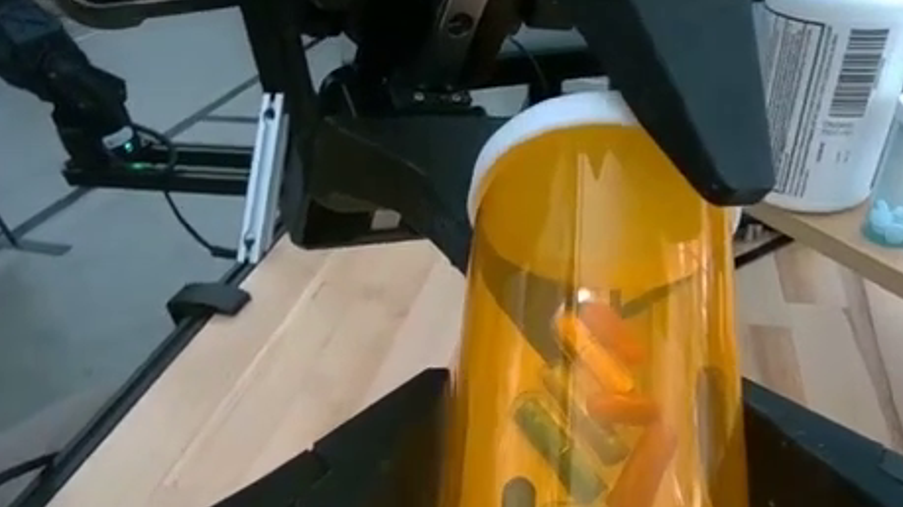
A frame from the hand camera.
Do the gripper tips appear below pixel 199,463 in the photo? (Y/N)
N
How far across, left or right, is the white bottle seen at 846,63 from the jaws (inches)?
Right: 4.6 in
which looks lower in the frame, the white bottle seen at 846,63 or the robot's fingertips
The robot's fingertips
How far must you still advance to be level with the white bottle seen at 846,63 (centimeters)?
17.0 cm
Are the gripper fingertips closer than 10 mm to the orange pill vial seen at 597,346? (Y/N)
N
